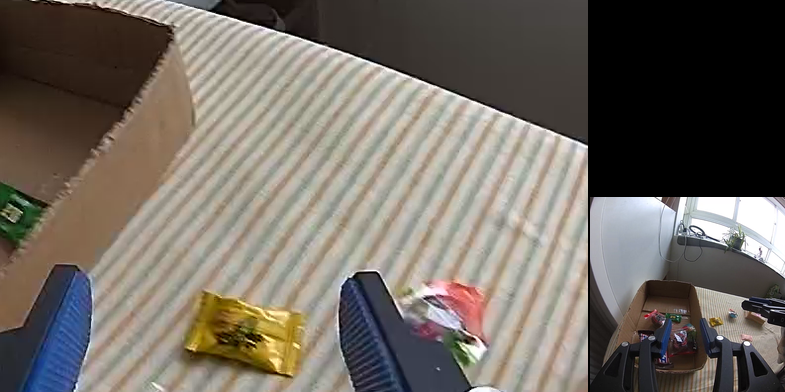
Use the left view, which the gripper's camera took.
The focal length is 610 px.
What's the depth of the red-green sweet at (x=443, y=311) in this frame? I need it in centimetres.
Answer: ~22 cm
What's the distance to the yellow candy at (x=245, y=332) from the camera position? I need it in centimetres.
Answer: ~23 cm
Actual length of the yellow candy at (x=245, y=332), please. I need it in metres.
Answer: ~0.05 m
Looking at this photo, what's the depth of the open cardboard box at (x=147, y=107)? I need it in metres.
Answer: ~0.27 m
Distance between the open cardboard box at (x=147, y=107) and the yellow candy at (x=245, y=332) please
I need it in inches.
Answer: ~4 in
